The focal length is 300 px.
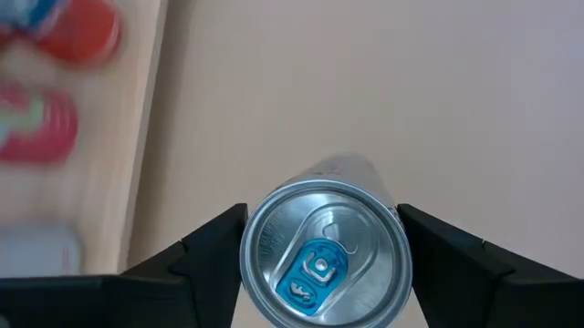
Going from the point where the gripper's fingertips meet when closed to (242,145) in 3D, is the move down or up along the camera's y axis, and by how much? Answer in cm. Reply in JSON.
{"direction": "up", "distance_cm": 4.0}

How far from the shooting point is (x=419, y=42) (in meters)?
0.28

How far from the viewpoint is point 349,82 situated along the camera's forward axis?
0.910ft

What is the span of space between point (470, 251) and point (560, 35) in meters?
0.32

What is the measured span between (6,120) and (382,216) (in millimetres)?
229

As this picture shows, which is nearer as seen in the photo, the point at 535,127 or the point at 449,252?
the point at 449,252

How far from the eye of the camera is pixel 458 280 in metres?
0.07

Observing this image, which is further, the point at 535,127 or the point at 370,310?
the point at 535,127

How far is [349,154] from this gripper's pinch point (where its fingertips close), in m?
0.17

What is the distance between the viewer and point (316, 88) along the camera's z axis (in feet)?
0.92

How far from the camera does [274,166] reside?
0.28 meters

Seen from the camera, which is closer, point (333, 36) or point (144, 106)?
point (144, 106)

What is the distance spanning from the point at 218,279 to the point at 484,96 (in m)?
0.29

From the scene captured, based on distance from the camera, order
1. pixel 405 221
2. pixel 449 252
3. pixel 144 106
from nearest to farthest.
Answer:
1. pixel 449 252
2. pixel 405 221
3. pixel 144 106

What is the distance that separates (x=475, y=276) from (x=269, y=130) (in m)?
0.23

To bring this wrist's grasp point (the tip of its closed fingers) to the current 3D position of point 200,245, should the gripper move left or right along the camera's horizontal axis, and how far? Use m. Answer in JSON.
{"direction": "left", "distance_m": 0.033}

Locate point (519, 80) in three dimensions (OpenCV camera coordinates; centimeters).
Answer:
(20.7, -8.0, 26.9)

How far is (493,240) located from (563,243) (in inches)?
2.28

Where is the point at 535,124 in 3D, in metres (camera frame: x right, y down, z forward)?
(0.218, -0.039, 0.265)

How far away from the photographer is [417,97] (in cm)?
27.3

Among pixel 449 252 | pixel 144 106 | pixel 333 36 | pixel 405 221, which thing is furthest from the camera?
pixel 333 36

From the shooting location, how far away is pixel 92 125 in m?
0.24

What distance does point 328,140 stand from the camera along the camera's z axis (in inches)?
10.85

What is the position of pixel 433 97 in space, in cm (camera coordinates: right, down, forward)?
(12.9, -6.4, 27.2)

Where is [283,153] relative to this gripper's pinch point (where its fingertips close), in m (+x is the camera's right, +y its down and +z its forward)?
(-0.021, -0.032, 0.169)

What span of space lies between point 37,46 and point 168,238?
180mm

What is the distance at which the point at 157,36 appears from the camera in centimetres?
24.6
